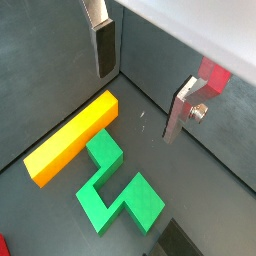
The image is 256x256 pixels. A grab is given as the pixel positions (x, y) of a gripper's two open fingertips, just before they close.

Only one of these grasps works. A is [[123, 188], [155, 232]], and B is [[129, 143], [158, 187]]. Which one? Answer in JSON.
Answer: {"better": "A", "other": "misses"}

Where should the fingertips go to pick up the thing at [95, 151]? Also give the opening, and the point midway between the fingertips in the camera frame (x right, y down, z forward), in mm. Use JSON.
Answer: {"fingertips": [[83, 223], [106, 197]], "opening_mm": 50, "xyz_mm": [-51, 105, 270]}

